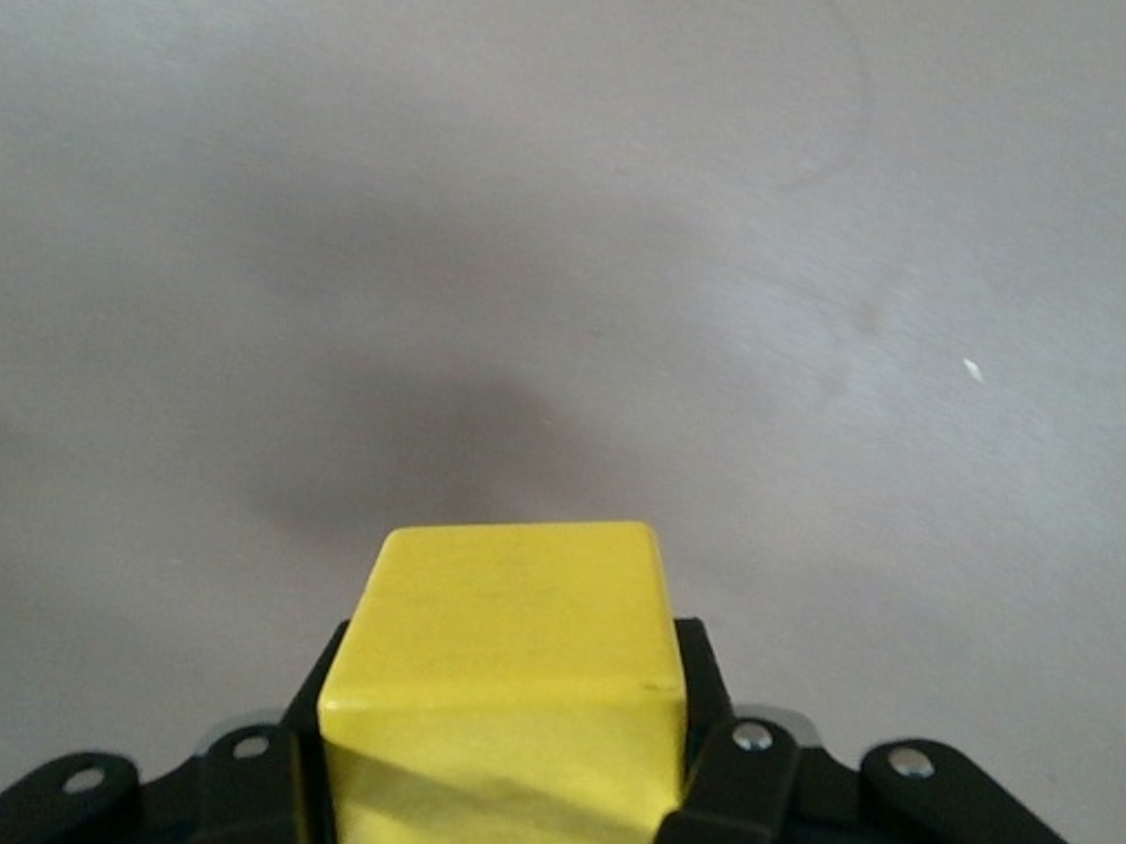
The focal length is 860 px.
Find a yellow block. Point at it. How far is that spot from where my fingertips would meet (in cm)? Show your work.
Where the fingertips would meet: at (521, 660), depth ≈ 16.4 cm
Yellow block: at (507, 694), depth ≈ 11.2 cm
Ahead = object depth - fingertip depth = 11.2 - 16.4 = -5.2 cm
Right of the fingertips ≈ 0.2 cm
Down from the fingertips ≈ -1.5 cm
Straight-line distance = sqrt(ahead^2 + right^2 + down^2) = sqrt((-5.2)^2 + 0.2^2 + (-1.5)^2) = 5.4 cm
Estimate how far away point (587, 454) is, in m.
0.260
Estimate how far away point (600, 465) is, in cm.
26.0
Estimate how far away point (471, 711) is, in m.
0.111
